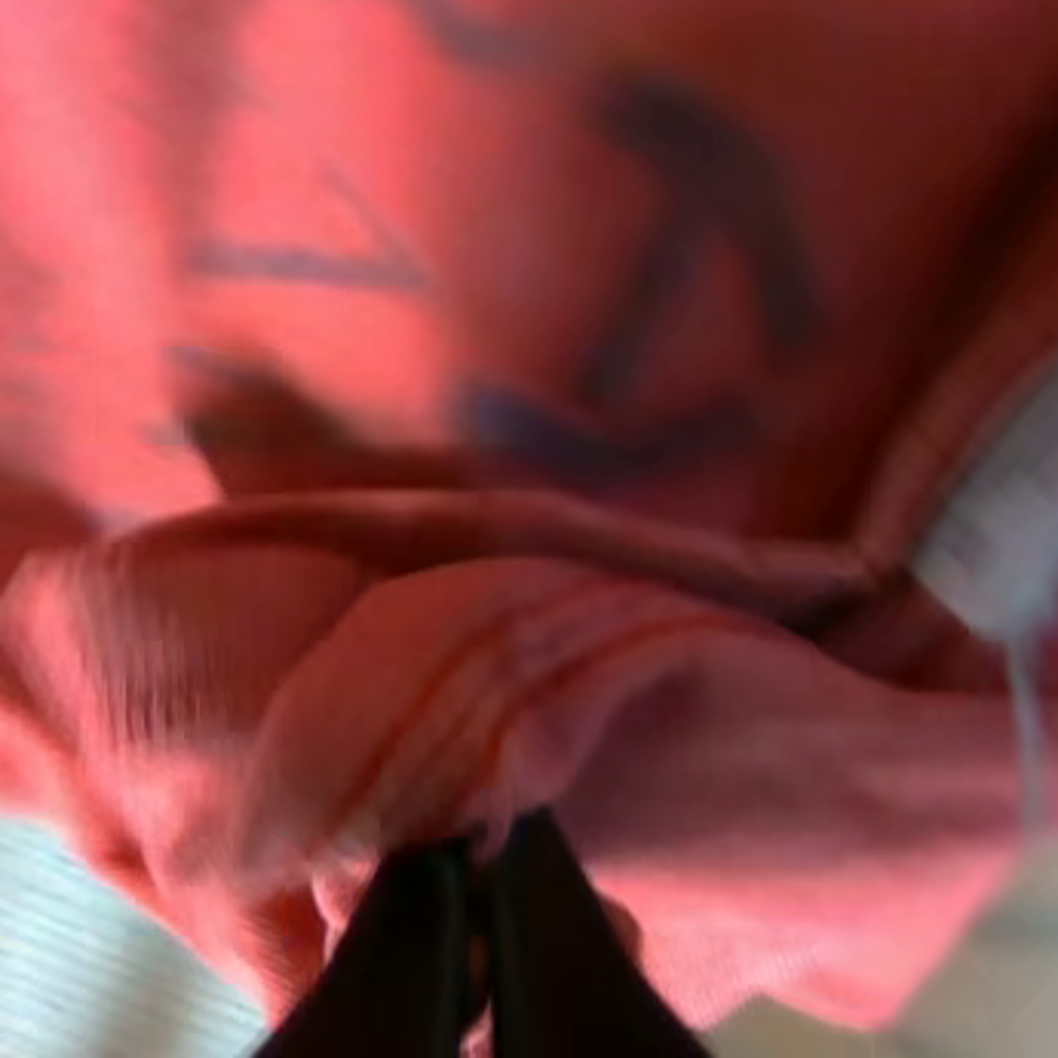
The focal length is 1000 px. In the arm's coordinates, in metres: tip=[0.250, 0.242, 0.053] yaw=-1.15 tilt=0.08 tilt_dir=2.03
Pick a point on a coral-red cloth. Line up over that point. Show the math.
Coral-red cloth: at (256, 387)
Where the gripper would land: (504, 556)
Offset right in the image ≈ -0.036 m
Offset up in the image ≈ 0.026 m
Image right, in the arm's axes = (cos(yaw), sin(yaw)) = (cos(-1.15), sin(-1.15)) = (0.408, -0.913)
Image up, in the arm's axes = (-sin(yaw), cos(yaw)) = (0.913, 0.408)
Move = offset right * image right + offset up * image up = -0.036 * (0.408, -0.913) + 0.026 * (0.913, 0.408) = (0.009, 0.043) m
Target = tip + move = (0.250, 0.242) + (0.009, 0.043) = (0.259, 0.285) m
Length of the move = sqrt(0.009^2 + 0.043^2) = 0.044 m
Lined up before the move (within 0.02 m)? 0.044 >= 0.02, so no
